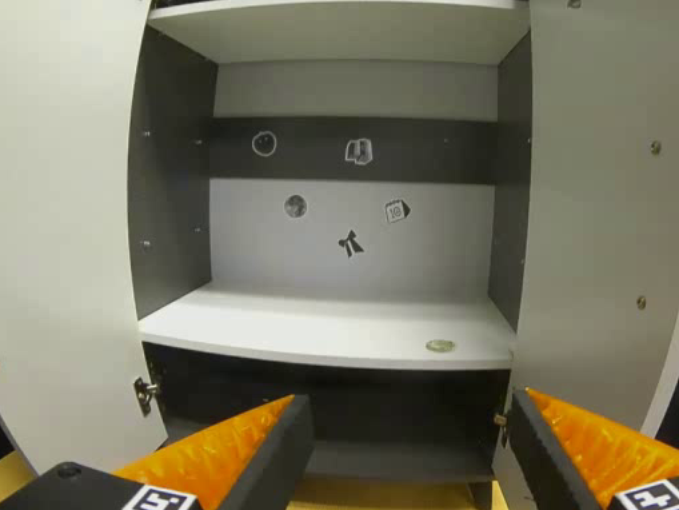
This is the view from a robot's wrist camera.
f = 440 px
distance the point at column 374, row 103 to the point at column 547, row 182 (m)	0.413
range to the point at column 374, row 103 (m)	0.685
estimated depth of the point at column 315, row 67 (m)	0.684
distance from camera to the point at column 110, row 186 (m)	0.435
spatial distance the point at column 395, row 287 to the point at column 110, row 186 (m)	0.501
the point at column 468, row 469 distance from lens (m)	0.489
